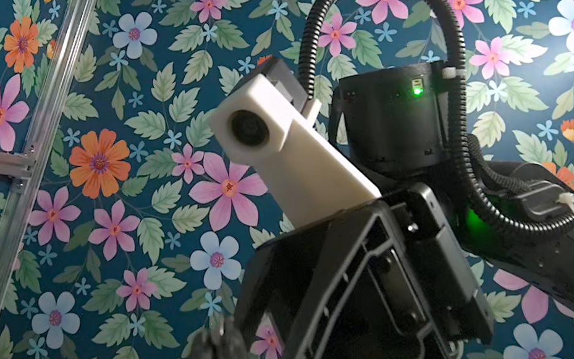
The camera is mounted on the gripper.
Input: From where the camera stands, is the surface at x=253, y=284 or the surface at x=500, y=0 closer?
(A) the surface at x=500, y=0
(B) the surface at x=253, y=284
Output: (B)
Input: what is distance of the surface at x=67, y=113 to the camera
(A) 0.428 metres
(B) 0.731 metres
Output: (B)
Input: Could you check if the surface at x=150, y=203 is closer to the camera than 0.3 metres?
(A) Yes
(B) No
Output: (B)
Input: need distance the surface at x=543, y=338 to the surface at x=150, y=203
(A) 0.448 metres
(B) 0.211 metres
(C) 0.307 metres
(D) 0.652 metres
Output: (D)
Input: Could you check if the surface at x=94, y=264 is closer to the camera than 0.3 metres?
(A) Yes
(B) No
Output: (B)
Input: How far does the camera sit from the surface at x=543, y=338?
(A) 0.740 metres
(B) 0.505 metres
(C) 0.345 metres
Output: (A)
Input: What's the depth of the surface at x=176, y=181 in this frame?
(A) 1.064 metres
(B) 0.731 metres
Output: (B)
